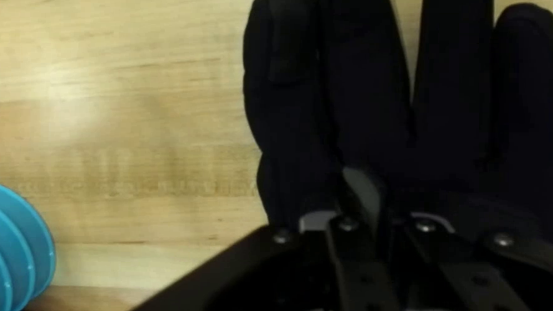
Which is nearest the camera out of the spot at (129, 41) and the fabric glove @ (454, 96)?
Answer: The fabric glove @ (454, 96).
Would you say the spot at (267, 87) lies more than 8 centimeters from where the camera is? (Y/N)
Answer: Y.
